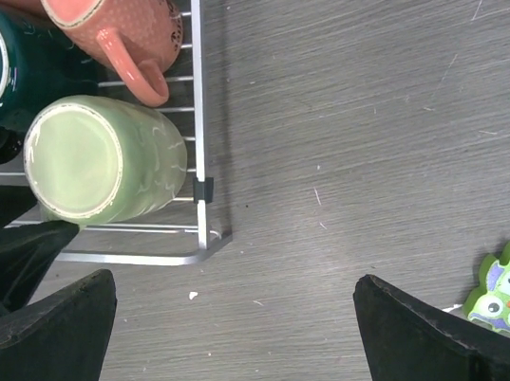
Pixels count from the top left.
Q1. After rotating the photo 90 degrees counterclockwise, is the dark teal cup located at (5, 65) higher or lower than the pale green cup located at (105, 154)?
A: lower
B: higher
A1. A

Q2. During a left-to-right gripper sweep in the camera's view, is the pale green cup located at (105, 154) reached after or before the gripper's present spot?
A: after
B: before
A2. B

Q3. Which half of the frame is the worse place to drop a tool that must not touch the dark teal cup located at (5, 65), right or left?
A: right
B: left
A3. B

